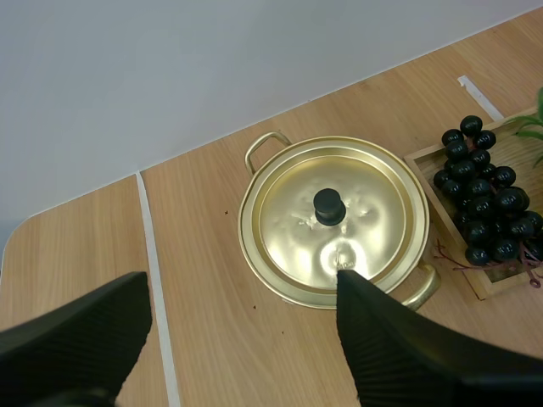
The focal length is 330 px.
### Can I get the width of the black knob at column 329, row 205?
2.5 centimeters

